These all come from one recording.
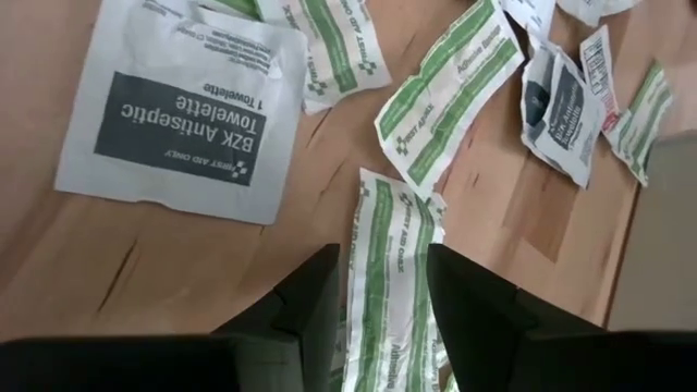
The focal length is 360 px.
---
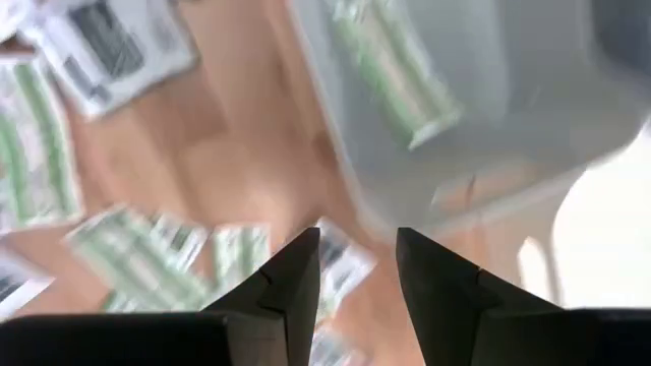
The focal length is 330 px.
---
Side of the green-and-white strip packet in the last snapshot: left.
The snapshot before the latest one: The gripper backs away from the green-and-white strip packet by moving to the left.
